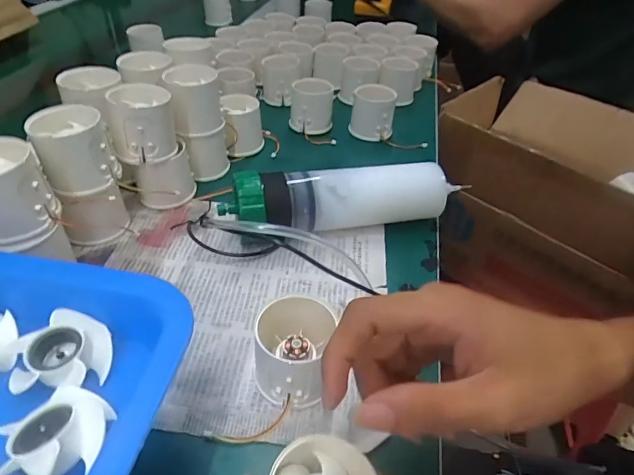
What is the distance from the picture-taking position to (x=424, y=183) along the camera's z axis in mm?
397

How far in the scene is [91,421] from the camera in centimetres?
17.1

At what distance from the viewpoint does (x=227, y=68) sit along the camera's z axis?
1.777 ft

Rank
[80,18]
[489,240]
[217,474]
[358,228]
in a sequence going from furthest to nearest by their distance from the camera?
[80,18], [489,240], [358,228], [217,474]

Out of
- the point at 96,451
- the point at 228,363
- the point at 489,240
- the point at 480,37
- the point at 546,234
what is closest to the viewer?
the point at 96,451

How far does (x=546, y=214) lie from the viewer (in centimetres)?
55.1

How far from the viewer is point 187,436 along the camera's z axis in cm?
25.0

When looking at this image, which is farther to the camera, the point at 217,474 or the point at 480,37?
the point at 480,37

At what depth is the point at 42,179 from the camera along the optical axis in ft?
0.95

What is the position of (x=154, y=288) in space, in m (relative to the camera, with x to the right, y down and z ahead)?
(-0.083, 0.026, 0.215)

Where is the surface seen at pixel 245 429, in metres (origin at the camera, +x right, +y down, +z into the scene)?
(-0.044, 0.116, 0.256)

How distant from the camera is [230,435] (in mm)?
253

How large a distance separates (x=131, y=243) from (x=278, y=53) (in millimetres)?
373

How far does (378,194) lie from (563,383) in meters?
0.23

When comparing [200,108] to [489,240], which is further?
[489,240]

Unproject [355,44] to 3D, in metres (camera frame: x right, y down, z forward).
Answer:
(0.058, -0.292, 0.640)

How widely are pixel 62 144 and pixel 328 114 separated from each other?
31.1 centimetres

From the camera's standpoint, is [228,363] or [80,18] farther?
[80,18]

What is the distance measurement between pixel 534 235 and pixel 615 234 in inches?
3.70

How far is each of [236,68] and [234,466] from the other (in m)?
0.47

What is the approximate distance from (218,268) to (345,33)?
1.626 feet

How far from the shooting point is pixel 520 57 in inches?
33.97

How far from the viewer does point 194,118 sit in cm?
39.9
